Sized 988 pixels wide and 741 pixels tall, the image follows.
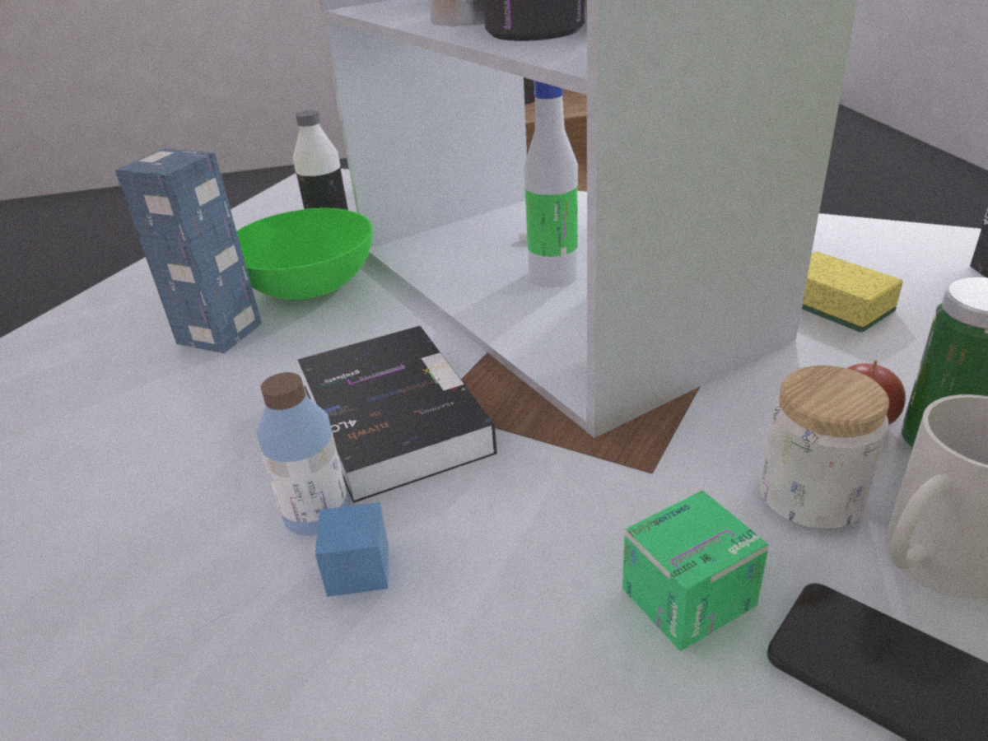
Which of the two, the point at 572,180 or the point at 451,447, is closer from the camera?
the point at 451,447

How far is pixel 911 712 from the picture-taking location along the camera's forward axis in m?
0.442

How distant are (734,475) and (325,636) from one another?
0.347 m

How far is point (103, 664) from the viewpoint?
0.517 meters

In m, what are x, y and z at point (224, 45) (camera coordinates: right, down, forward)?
(-1.336, -1.610, 3.752)

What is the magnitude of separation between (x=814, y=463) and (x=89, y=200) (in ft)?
13.596

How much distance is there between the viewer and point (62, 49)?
3.639m

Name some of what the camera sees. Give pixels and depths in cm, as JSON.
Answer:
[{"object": "mug", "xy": [955, 505], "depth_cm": 48.1}]

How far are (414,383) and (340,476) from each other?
0.139 m

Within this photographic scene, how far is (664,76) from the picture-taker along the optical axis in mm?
538

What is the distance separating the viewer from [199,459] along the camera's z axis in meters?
0.694

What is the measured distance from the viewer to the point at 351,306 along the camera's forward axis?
92.0 centimetres

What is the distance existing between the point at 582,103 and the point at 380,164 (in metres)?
0.979

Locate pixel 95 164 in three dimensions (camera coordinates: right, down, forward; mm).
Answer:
(-2078, -1074, 3943)

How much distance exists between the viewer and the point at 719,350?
28.52 inches

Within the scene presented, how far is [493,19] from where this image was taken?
2.100ft

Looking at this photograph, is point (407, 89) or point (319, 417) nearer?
point (319, 417)

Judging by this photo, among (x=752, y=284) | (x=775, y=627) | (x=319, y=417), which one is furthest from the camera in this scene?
(x=752, y=284)
